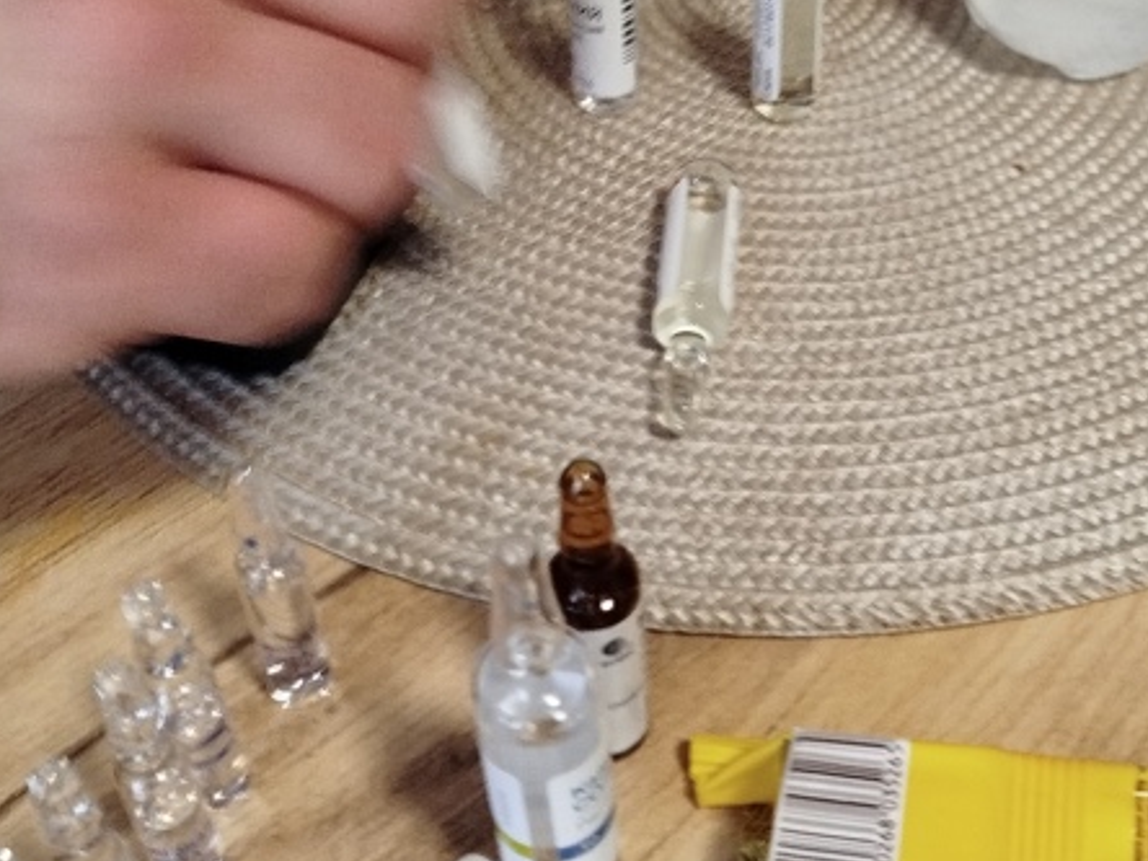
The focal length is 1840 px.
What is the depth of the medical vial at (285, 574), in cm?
30.0
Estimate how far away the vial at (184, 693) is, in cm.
28.5
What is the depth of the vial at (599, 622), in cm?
29.1
